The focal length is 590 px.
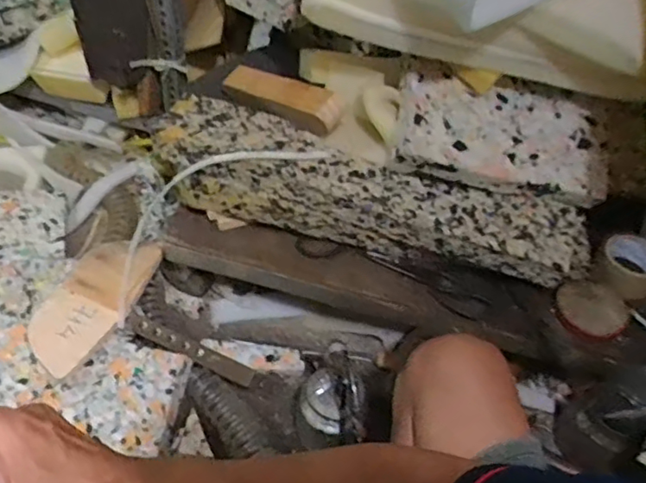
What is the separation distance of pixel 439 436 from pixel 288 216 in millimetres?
422

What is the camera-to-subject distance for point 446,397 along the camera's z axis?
2.004ft

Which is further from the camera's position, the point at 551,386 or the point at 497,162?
the point at 551,386

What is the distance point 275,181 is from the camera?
89.0cm

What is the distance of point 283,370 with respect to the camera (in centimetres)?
100.0

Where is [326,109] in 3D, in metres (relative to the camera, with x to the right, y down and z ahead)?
(0.006, -0.190, 0.855)

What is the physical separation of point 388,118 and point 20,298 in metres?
0.690

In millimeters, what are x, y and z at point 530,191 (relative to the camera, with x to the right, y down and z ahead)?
(312, -74, 887)

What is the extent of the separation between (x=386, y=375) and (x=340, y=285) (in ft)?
0.674

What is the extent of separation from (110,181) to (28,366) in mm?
438

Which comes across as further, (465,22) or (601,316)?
(601,316)

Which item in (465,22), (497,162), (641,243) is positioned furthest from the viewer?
(641,243)

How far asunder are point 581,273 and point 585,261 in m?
0.025

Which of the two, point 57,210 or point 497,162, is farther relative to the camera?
point 57,210

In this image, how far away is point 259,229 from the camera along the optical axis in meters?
0.951

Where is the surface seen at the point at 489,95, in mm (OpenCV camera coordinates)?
(250, -220, 890)

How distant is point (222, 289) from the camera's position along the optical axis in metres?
1.071

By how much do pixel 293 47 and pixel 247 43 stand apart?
0.514 feet

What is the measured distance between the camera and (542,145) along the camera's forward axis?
0.891 m

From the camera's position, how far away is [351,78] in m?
0.914

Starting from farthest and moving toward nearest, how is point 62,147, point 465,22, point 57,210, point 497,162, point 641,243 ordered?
point 62,147
point 57,210
point 641,243
point 497,162
point 465,22

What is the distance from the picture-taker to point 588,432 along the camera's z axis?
34.79 inches

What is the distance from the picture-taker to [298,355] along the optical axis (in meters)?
0.994
